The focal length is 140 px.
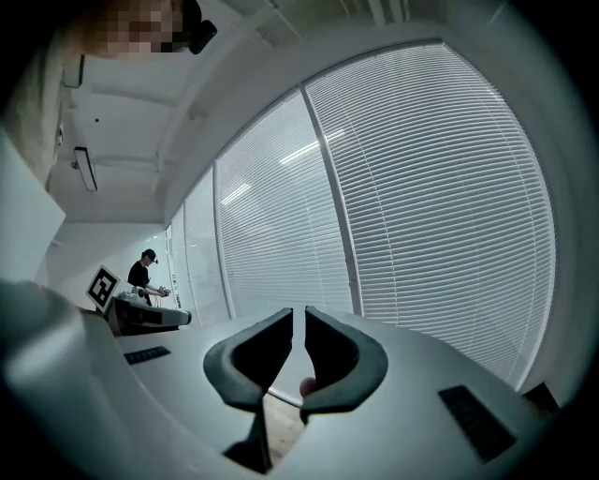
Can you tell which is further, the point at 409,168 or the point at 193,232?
the point at 193,232

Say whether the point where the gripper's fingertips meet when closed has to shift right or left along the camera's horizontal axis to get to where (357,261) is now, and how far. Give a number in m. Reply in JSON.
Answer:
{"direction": "right", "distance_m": 0.267}

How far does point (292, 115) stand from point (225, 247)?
1138 millimetres

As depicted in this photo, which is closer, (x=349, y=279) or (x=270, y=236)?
(x=349, y=279)

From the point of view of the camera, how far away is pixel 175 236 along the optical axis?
2197 millimetres

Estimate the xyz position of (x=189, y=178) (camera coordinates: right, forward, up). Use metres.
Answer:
(-1.368, 1.442, 0.746)

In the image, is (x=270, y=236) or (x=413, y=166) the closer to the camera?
(x=413, y=166)

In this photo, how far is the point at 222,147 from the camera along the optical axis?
116.5 centimetres

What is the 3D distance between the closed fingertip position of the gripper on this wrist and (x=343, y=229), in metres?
0.559

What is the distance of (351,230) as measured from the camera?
1.983 feet

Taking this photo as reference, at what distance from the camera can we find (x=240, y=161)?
103.5 cm

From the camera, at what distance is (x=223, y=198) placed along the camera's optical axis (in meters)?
1.161

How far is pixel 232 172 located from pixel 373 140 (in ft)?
3.540

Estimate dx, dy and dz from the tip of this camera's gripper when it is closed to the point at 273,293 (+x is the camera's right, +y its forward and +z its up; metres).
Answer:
(-0.148, 0.746, -0.303)

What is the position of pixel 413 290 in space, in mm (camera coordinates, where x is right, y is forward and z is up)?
(469, 461, -213)

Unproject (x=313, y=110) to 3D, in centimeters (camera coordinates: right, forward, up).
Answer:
(9.1, 68.5, 77.9)

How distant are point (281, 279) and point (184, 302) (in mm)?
2585

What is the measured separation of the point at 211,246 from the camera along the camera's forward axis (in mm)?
1276

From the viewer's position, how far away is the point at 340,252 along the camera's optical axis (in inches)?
25.07

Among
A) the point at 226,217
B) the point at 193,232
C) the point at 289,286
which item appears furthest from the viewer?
the point at 193,232

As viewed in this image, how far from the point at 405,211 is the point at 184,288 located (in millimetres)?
2988

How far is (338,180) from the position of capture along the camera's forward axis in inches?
24.71

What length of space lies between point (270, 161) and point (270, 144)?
136mm

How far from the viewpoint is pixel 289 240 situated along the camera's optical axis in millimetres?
787

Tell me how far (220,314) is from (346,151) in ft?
5.715

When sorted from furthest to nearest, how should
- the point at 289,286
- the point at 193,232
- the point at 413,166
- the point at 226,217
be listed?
the point at 193,232 → the point at 226,217 → the point at 289,286 → the point at 413,166

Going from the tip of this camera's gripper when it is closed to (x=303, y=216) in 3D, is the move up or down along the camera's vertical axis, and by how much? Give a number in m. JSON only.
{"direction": "up", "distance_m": 0.168}
